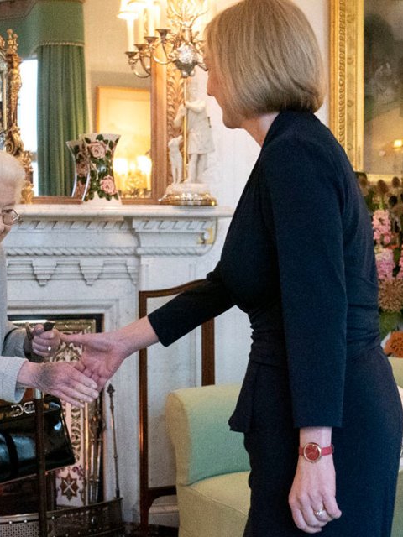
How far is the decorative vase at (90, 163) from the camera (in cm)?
425.8
